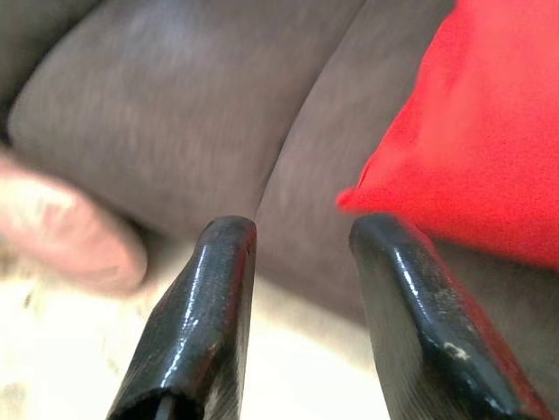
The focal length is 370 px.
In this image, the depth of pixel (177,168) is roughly 43.5 cm.
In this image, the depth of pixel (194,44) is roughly 46.9 cm.
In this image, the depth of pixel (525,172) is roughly 20.4 cm.
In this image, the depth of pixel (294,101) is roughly 41.0 cm.
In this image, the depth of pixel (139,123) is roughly 45.9 cm.
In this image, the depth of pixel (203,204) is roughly 43.0 cm.
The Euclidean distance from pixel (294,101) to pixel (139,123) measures 20.0 cm.
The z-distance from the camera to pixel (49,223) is 64.1 cm.
